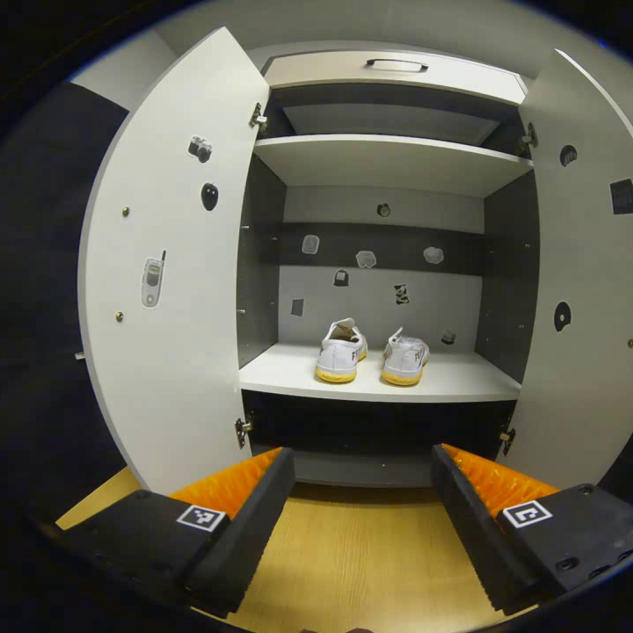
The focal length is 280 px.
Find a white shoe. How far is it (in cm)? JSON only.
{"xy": [345, 344], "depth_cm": 44.0}
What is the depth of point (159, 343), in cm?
22.9
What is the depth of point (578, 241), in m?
0.258
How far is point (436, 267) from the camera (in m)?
0.635
